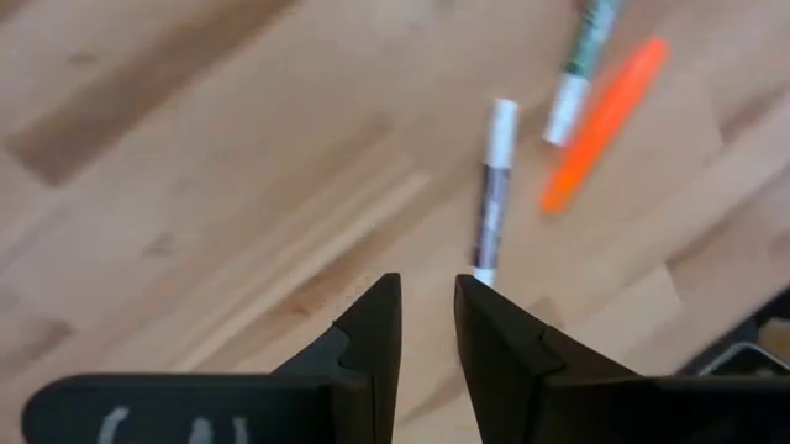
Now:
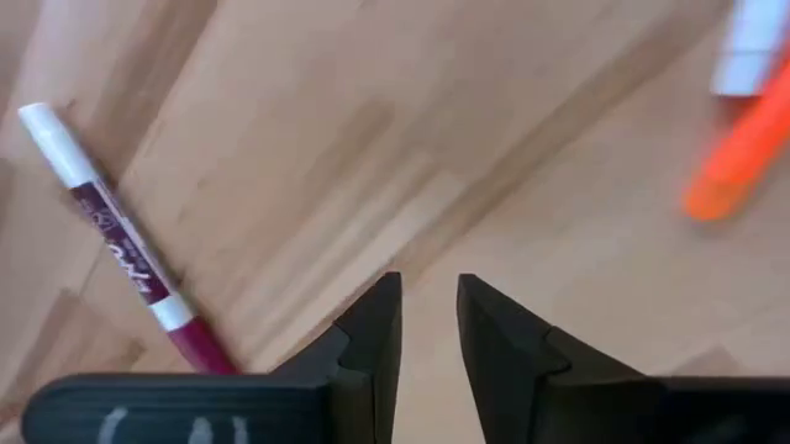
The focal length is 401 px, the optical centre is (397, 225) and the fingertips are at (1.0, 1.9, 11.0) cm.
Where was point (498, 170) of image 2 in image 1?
[456, 172]
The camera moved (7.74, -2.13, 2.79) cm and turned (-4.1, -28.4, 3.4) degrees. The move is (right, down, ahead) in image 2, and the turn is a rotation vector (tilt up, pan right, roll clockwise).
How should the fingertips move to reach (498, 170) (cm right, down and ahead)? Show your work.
Same point in image 1: (456, 172)
Lens distortion: small
With the camera's turn undone = (456, 172) rotated by (4.1, 28.4, -3.4) degrees = (694, 115)
Shift in x = 694 − 498 = 196 px
Pixels from centre = 694 − 397 = 297 px
Depth = (focal length × move right − pixels from centre × move ahead) ÷ shift = (401 × 7.74 − 297 × 2.79) ÷ 196 = (3103.74 − 828.63) ÷ 196 = 2275.11 ÷ 196 = 11.6 cm
Right of the camera = (x − centre x) × depth ÷ focal length = (498 − 397) × 11.6 ÷ 401 = 2.9 cm
Down from the camera = (y − centre y) × depth ÷ focal length = (170 − 225) × 11.6 ÷ 401 = -1.6 cm
Offset = (right, down, depth) − fingertips = (2.9, -1.6, 11.6) − (1.0, 1.9, 11.0) = (1.9, -3.5, 0.6) cm
Between the fingers? no
